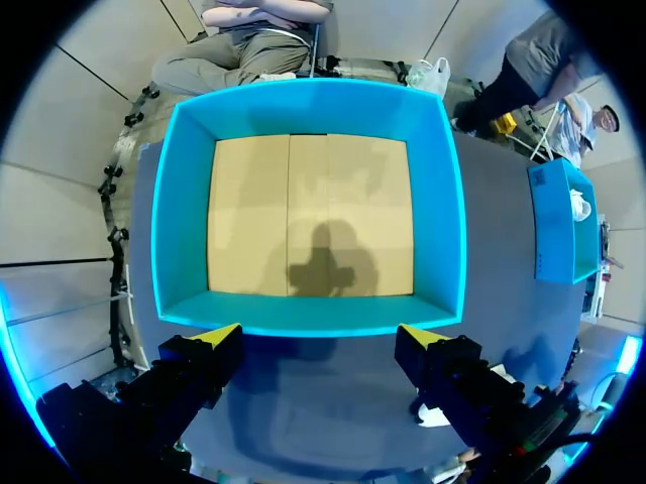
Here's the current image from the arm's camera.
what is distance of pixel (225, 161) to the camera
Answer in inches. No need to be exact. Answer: 13 inches.
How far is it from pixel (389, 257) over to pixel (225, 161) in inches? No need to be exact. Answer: 13 inches.
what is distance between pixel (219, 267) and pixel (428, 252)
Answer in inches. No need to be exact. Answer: 13 inches.
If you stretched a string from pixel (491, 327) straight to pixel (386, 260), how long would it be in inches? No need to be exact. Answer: 13 inches.
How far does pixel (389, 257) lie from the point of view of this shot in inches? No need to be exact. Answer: 13 inches.
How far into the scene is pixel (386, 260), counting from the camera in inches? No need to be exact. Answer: 13 inches.
